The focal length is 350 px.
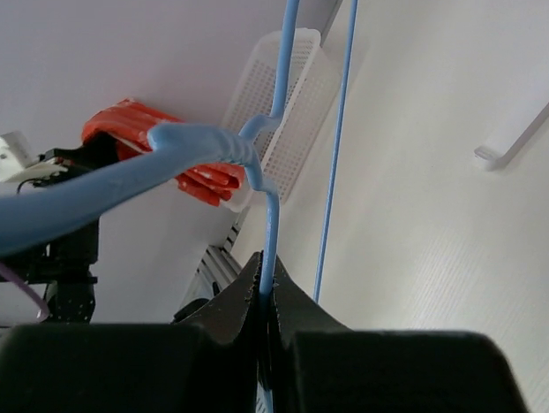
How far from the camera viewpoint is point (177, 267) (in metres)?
0.90

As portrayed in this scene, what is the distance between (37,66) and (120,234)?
370mm

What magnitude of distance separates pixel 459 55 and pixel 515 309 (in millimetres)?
337

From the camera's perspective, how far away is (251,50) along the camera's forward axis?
2.559ft

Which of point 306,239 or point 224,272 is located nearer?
point 306,239

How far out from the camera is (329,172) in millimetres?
620

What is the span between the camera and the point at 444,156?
453 mm

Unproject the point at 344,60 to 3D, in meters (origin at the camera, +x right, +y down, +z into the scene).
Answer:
(0.131, -0.272, 0.646)

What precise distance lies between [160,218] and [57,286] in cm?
40.7

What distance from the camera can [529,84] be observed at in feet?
1.29

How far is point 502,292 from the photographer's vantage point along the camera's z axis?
35.9 centimetres

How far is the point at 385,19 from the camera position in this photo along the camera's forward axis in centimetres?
60.9

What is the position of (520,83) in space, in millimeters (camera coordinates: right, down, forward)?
(287, -143, 402)

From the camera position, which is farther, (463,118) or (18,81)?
(18,81)

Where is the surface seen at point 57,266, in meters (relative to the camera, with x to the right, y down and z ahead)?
(-0.271, 0.075, 0.426)

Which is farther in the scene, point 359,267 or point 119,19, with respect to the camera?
point 119,19

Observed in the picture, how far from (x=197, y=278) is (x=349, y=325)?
0.51m

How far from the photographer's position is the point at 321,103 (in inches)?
25.28

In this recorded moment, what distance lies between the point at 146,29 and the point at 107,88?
0.14 metres

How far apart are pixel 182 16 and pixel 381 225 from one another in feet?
1.85

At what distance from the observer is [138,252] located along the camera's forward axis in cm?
82.9

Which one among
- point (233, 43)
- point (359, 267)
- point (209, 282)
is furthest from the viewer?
point (209, 282)

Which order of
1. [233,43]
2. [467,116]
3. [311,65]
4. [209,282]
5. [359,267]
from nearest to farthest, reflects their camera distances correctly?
1. [467,116]
2. [359,267]
3. [311,65]
4. [233,43]
5. [209,282]
